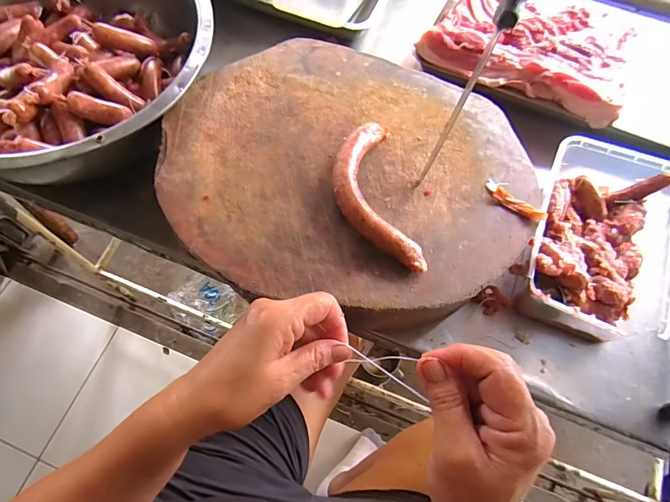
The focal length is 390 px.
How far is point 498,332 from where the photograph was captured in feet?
1.71

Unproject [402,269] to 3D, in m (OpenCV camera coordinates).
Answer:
(0.074, 0.021, 0.431)

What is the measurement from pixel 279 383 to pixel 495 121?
47.5 cm

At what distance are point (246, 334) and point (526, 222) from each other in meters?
0.37

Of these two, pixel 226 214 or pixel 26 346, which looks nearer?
pixel 226 214

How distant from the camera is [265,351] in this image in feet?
0.81

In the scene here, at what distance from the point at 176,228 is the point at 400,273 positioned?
25.6cm

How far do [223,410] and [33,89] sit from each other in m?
0.49

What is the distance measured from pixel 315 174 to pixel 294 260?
0.12 meters

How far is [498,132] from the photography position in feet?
1.78

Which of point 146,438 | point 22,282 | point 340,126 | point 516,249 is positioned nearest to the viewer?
point 146,438

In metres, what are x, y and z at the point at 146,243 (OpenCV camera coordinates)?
(-0.275, -0.010, 0.551)

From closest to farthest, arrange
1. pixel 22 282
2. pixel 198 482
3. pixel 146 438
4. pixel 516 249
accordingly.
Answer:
pixel 146 438 → pixel 198 482 → pixel 516 249 → pixel 22 282

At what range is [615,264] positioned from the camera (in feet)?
1.70

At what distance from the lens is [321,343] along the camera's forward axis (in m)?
0.27

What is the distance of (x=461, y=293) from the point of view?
0.43 m

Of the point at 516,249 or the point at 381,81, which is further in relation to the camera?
the point at 381,81

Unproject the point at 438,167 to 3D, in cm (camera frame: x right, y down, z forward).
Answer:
(12.8, -10.3, 50.7)

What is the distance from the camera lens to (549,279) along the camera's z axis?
1.607ft

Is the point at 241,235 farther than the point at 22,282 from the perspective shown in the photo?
No

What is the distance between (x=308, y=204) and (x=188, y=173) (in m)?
0.15

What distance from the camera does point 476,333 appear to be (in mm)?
533

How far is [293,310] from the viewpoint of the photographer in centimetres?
26.0
